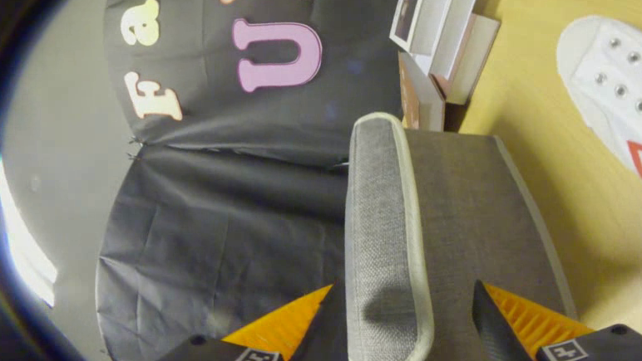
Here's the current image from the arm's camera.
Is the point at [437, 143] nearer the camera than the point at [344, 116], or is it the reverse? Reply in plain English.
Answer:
The nearer one is the point at [437, 143].
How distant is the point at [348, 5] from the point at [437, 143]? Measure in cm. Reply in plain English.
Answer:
That's roughly 69.3 centimetres.
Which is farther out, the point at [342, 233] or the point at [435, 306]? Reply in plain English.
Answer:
My answer is the point at [342, 233].
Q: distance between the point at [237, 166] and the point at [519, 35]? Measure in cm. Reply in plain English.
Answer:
About 118.4 centimetres, straight-line.
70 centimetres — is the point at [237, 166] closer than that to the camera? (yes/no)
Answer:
no
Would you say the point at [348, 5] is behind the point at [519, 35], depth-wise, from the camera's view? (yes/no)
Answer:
yes
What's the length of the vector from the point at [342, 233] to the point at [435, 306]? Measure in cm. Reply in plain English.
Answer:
Looks like 88.7 centimetres.
